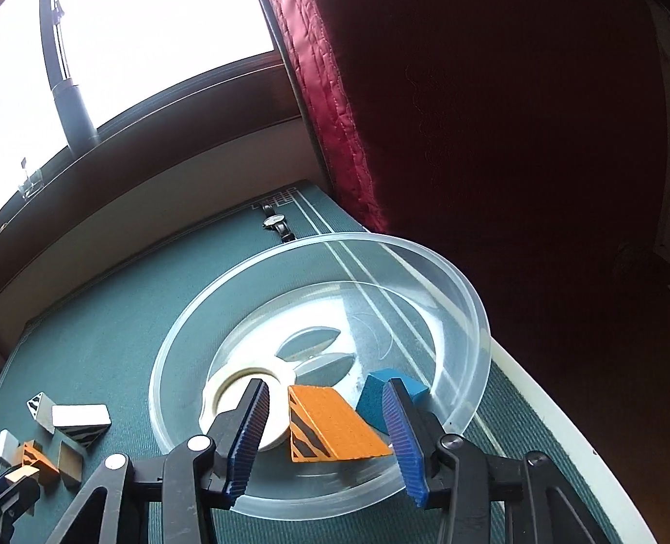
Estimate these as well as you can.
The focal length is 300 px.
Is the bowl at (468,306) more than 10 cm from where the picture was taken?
yep
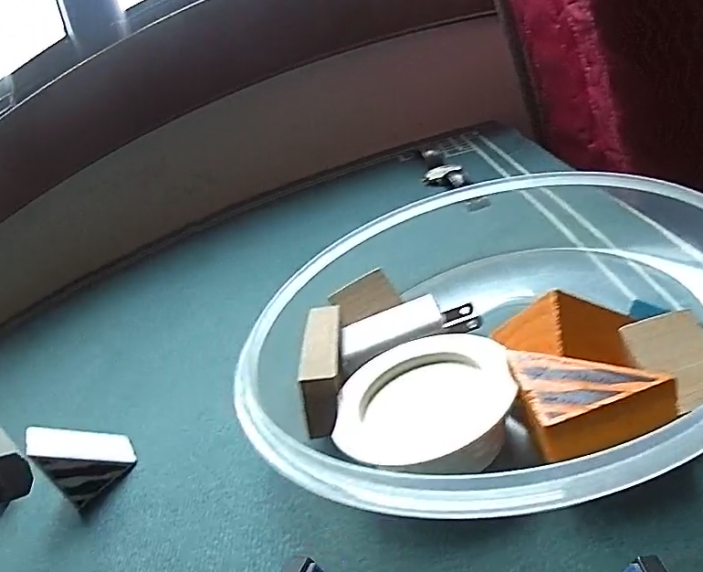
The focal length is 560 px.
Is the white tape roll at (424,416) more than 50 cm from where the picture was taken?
nope
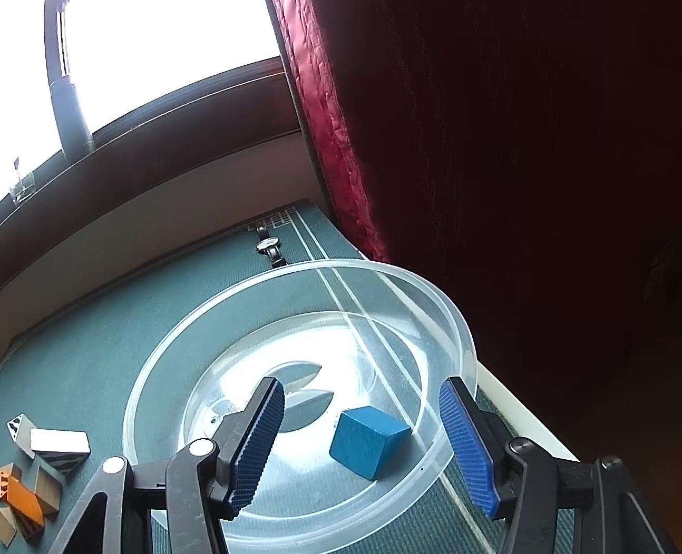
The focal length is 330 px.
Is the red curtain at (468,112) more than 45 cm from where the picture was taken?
nope
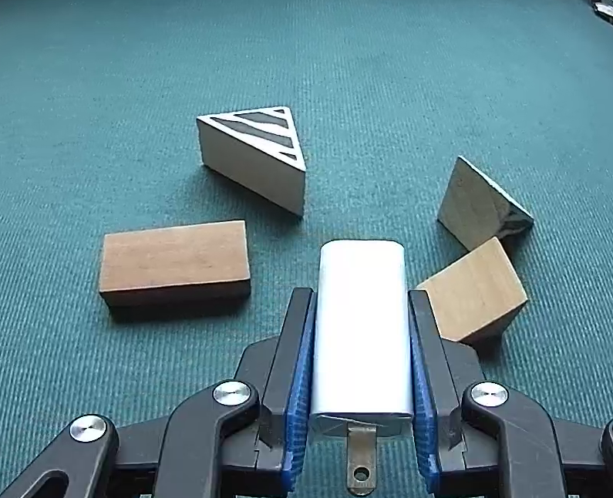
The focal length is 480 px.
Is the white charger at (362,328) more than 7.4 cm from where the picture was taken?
yep
